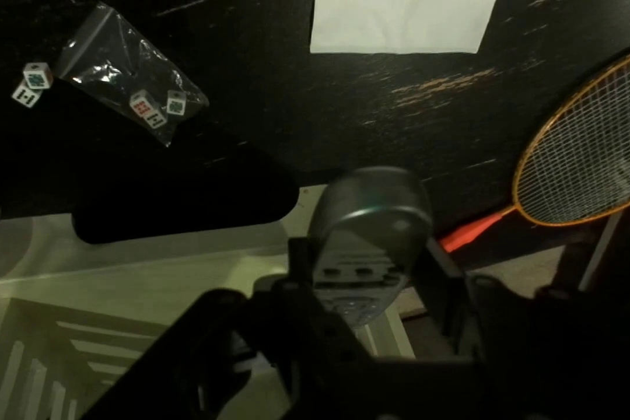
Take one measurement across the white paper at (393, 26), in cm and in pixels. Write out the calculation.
Physical size ≈ 16.0 cm
Opposite edges: (312, 26), (486, 26)
Apparent size = 486 - 312 = 174 px
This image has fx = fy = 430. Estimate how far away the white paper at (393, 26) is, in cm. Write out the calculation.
Distance = focal length × physical size / apparent size = 430 × 16.0 / 174 = 39.5 cm
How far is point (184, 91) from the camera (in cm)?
39.9
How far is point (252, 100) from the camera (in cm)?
41.5
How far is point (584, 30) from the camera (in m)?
0.407
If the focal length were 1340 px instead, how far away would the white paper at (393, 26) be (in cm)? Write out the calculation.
Distance = focal length × physical size / apparent size = 1340 × 16.0 / 174 = 123.2 cm
